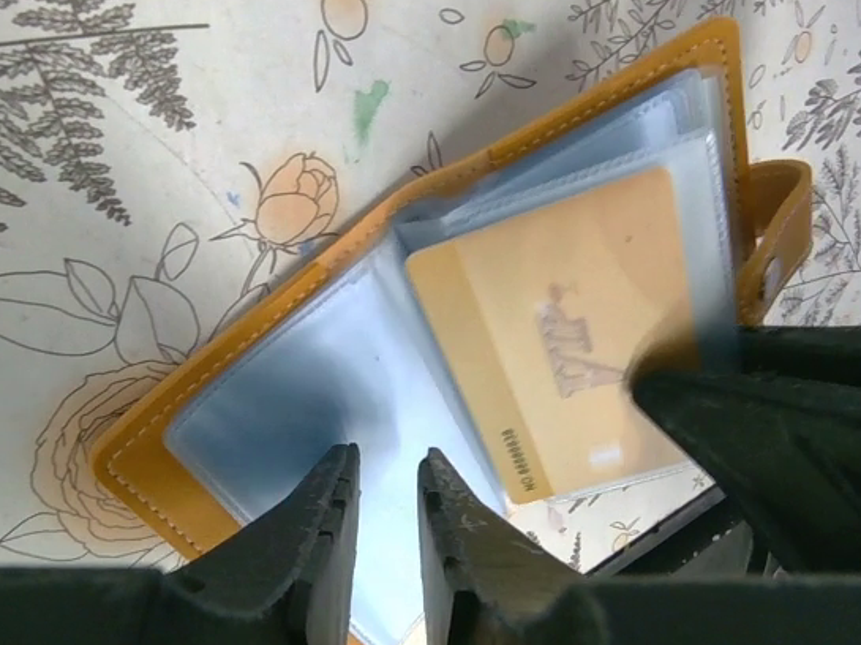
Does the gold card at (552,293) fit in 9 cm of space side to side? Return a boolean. True
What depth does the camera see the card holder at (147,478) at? About 13.0 cm.
